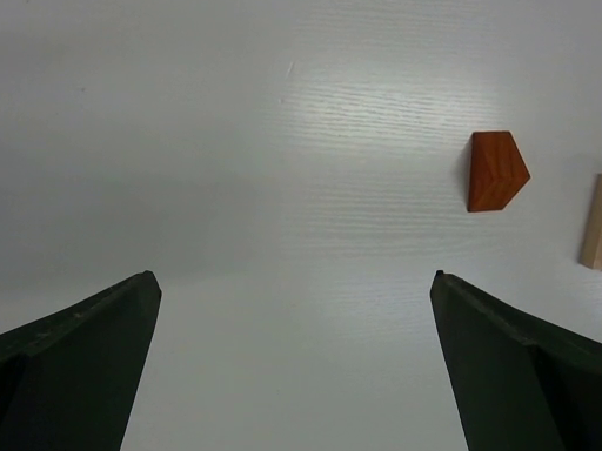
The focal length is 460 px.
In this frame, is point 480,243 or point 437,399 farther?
point 437,399

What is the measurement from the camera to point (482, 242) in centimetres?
34.4

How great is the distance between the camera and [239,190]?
0.993 ft

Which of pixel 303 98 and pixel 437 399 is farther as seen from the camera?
pixel 437 399

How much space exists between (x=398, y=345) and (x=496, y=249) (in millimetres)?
106

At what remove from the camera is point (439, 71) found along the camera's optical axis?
30.5 cm

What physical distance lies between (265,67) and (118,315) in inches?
8.18

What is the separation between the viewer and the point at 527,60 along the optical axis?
1.029 ft

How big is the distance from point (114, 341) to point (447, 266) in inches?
10.86

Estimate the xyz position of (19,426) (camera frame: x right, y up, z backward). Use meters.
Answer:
(-0.049, -0.035, -0.080)

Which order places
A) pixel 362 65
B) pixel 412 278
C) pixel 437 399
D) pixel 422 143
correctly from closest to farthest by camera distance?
pixel 362 65
pixel 422 143
pixel 412 278
pixel 437 399

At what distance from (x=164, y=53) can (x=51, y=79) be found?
0.215ft

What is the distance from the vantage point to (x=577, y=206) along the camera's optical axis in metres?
0.351

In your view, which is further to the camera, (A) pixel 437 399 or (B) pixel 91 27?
(A) pixel 437 399

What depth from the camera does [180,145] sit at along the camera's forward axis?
11.38 inches

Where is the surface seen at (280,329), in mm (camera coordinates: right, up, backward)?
(-15, -75, -333)

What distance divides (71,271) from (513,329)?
28.0cm

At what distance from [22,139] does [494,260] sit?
1.085 ft

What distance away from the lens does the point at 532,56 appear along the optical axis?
0.314 m

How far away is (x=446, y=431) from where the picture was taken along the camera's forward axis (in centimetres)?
38.4

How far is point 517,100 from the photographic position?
1.050ft

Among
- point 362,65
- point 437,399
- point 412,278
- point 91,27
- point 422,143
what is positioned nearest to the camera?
point 91,27

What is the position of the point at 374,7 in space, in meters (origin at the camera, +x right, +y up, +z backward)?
(0.046, 0.137, -0.288)
